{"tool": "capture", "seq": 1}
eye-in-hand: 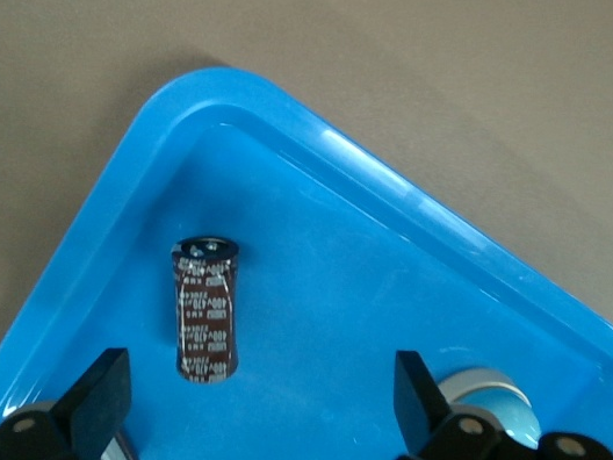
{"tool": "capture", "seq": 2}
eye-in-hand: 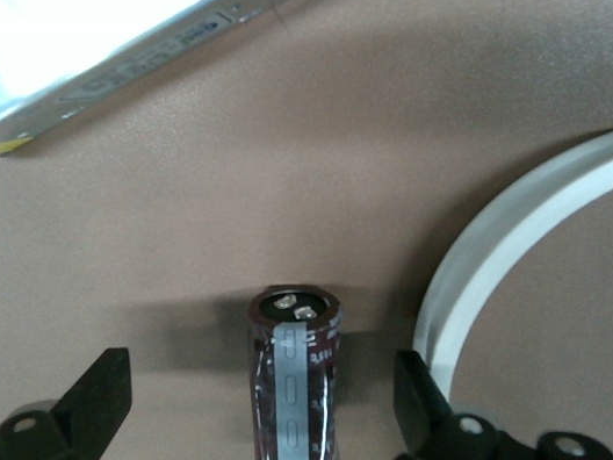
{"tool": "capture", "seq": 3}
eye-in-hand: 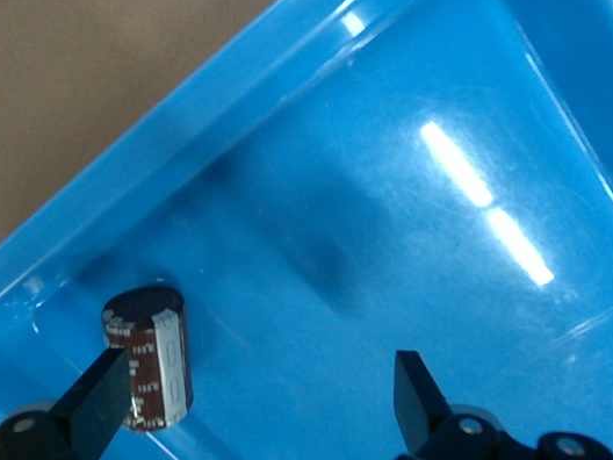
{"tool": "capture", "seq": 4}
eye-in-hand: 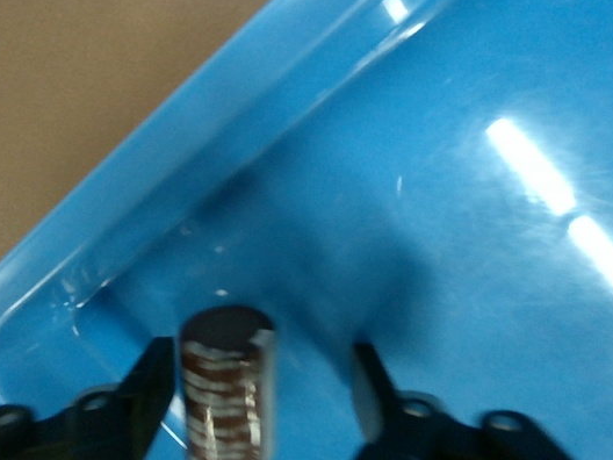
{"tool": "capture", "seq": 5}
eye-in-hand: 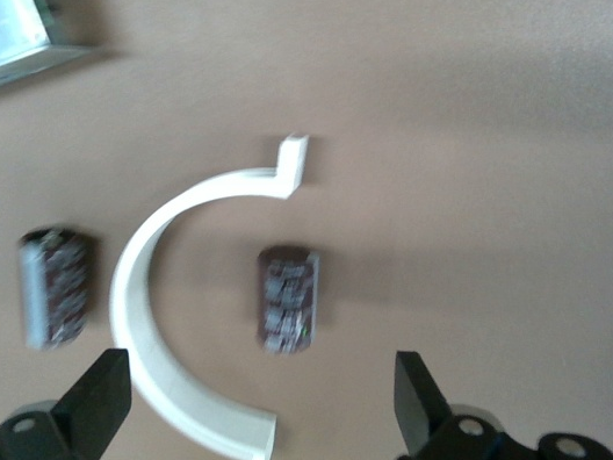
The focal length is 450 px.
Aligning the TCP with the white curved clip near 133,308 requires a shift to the left.
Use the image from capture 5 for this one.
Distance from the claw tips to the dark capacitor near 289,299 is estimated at 6.1 centimeters.
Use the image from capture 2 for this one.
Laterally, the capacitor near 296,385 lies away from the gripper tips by 1.2 centimeters to the right.
